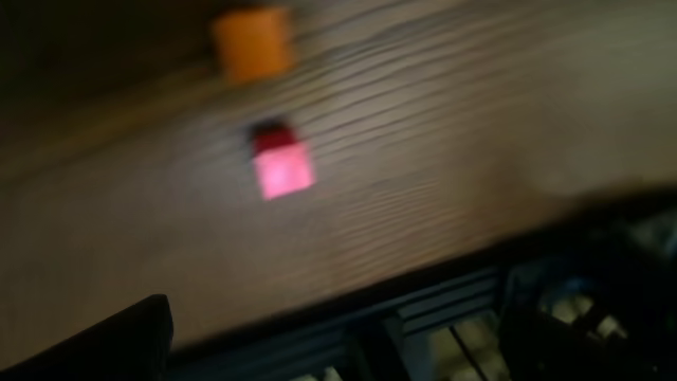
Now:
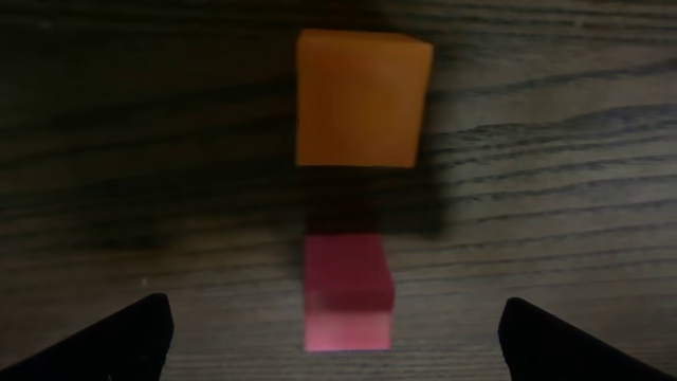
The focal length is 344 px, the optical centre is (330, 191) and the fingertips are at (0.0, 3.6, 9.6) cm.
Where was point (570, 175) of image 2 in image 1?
[392, 65]
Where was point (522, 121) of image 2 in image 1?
[351, 40]
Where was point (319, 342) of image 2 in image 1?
[271, 177]
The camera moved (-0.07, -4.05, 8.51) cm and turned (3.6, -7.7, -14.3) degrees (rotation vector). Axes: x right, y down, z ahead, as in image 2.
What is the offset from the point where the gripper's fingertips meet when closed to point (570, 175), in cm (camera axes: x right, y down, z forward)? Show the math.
In image 1: (392, 65)
Lens distortion: small
With the camera's turn undone = (392, 65) rotated by (-3.6, 7.7, 14.3) degrees = (467, 110)
Shift in x = 467 - 570 = -103 px
Pixels from centre = 467 - 330 = 137 px
Depth = (focal length * move right - pixels from centre * move ahead) / shift = (344 * (-0.07) - 137 * 8.51) / (-103) = (-24.08 - 1165.87) / (-103) = -1189.95 / (-103) = 11.6 cm
Right of the camera = (x - centre x) * depth / focal length = (570 - 330) * 11.6 / 344 = 8.1 cm
Down from the camera = (y - centre y) * depth / focal length = (175 - 191) * 11.6 / 344 = -0.5 cm
Offset = (right, down, depth) - fingertips = (8.1, -0.5, 11.6) - (0.0, 3.6, 9.6) = (8.1, -4.1, 2.0) cm
Is that point where the fingertips would close? no
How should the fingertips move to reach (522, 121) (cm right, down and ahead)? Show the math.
In image 1: (351, 40)
Lens distortion: small
With the camera's turn undone = (351, 40) rotated by (-3.6, 7.7, 14.3) degrees = (431, 77)
Shift in x = 431 - 522 = -91 px
Pixels from centre = 431 - 330 = 101 px
Depth = (focal length * move right - pixels from centre * move ahead) / shift = (344 * (-0.07) - 101 * 8.51) / (-91) = (-24.08 - 859.51) / (-91) = -883.59 / (-91) = 9.7 cm
Right of the camera = (x - centre x) * depth / focal length = (522 - 330) * 9.7 / 344 = 5.4 cm
Down from the camera = (y - centre y) * depth / focal length = (121 - 191) * 9.7 / 344 = -2.0 cm
Offset = (right, down, depth) - fingertips = (5.4, -2.0, 9.7) - (0.0, 3.6, 9.6) = (5.4, -5.6, 0.1) cm
Is that point where the fingertips would close? no
